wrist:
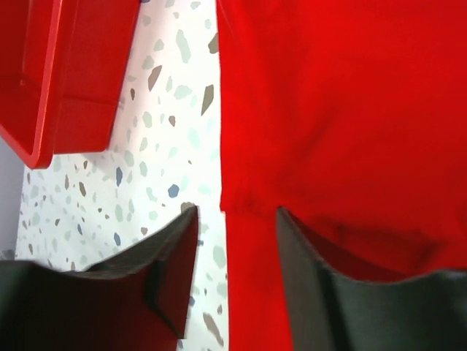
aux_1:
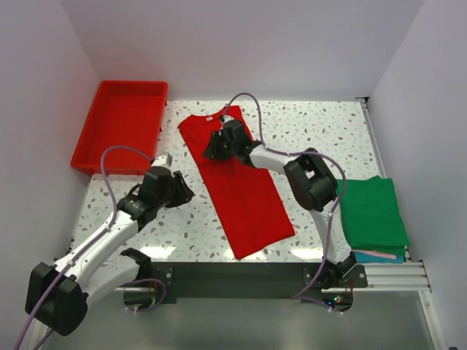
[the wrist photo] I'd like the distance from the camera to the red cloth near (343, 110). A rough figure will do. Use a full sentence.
The range from the camera to the red cloth near (343, 110) is 17 cm.

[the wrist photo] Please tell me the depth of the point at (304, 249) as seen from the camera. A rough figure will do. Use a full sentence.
The depth of the point at (304, 249) is 9 cm.

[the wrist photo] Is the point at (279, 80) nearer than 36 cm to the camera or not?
yes

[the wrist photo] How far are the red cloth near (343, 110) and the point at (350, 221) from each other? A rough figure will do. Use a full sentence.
The distance from the red cloth near (343, 110) to the point at (350, 221) is 7 cm.

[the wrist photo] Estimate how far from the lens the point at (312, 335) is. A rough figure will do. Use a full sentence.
The point at (312, 335) has a depth from the camera of 8 cm.

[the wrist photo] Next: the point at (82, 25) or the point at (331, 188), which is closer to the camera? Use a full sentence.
Looking at the point at (82, 25) and the point at (331, 188), the camera sits closer to the point at (331, 188).

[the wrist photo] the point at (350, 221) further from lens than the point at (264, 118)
no

